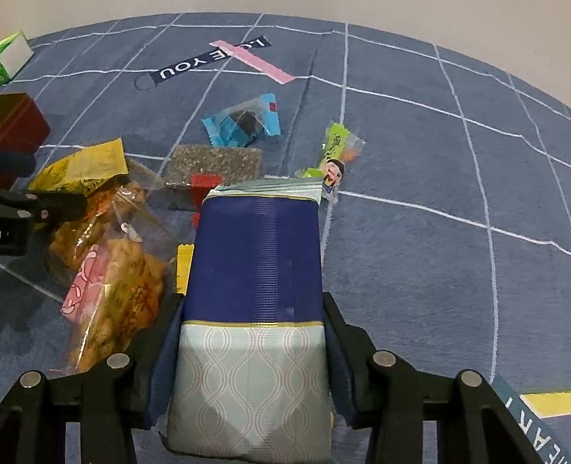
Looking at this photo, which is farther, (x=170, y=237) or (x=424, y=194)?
(x=424, y=194)

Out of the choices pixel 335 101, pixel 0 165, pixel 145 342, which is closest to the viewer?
pixel 145 342

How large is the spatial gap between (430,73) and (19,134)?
1.433 ft

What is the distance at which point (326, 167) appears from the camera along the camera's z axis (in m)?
0.193

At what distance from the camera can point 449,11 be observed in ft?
0.951

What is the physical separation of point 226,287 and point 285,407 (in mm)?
47

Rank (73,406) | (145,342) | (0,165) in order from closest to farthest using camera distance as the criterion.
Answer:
(73,406), (145,342), (0,165)

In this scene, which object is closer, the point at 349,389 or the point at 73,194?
the point at 349,389

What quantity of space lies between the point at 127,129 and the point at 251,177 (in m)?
0.141

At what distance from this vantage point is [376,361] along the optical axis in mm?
79

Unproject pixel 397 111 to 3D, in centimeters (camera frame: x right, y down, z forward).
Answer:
(10.4, -10.7, 25.3)

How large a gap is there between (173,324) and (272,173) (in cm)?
14.0

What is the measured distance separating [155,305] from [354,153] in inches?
6.59

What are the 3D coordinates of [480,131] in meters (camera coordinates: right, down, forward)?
(0.196, -0.095, 0.250)

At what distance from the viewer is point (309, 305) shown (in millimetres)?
107

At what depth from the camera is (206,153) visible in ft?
0.606

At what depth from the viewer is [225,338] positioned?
9.7 centimetres

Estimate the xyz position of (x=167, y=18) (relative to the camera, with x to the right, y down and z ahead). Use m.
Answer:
(-0.167, -0.319, 0.357)

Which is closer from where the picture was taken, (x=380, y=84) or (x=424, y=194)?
(x=424, y=194)

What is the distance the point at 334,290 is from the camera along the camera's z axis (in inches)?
6.78

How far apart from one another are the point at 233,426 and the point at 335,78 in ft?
0.952

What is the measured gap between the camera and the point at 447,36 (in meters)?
0.321

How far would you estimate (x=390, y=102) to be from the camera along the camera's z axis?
25.9 centimetres
